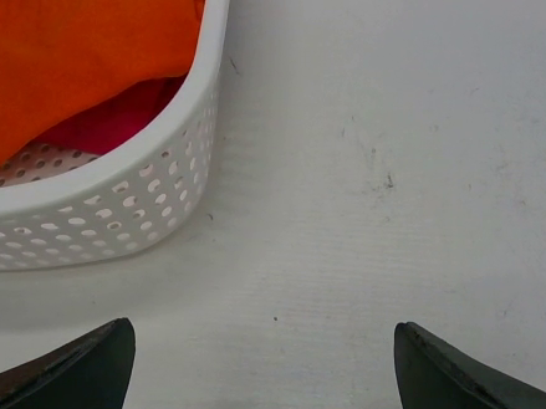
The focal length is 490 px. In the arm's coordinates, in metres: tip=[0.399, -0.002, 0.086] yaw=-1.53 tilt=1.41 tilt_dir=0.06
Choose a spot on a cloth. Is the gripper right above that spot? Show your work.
Cloth: pixel (0, 54)
Spot straight below the gripper: (286, 397)
Error right in the image ≈ -0.155 m
Error up in the image ≈ 0.175 m
Image right, in the arm's axes = (cos(yaw), sin(yaw)) = (cos(-1.53), sin(-1.53)) = (0.041, -0.999)
Image up, in the arm's axes = (-sin(yaw), cos(yaw)) = (0.999, 0.041)
Move = error right · image right + error up · image up = -0.155 · (0.041, -0.999) + 0.175 · (0.999, 0.041) = (0.168, 0.162) m
Target = tip + move = (0.399, -0.002) + (0.168, 0.162) = (0.567, 0.160) m
Length of the move = √(0.168² + 0.162²) = 0.233 m
Lined up (within 0.02 m)? 0.233 ≥ 0.02, so no
